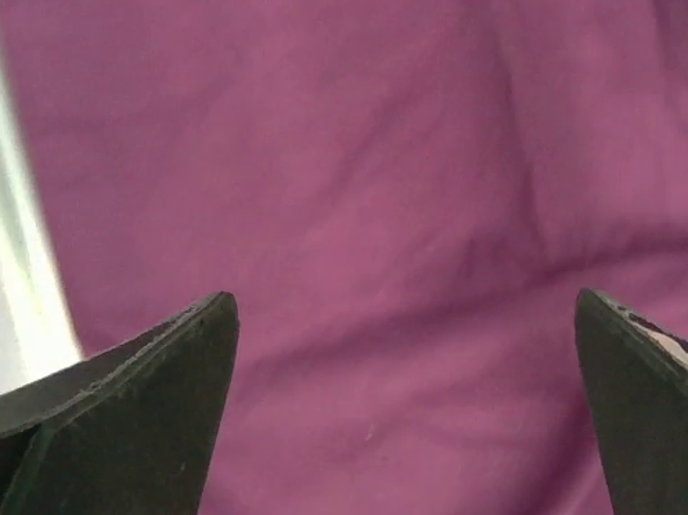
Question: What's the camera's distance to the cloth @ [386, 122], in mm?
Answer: 351 mm

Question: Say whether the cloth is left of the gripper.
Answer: Yes

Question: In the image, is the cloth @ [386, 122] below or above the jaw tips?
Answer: Above

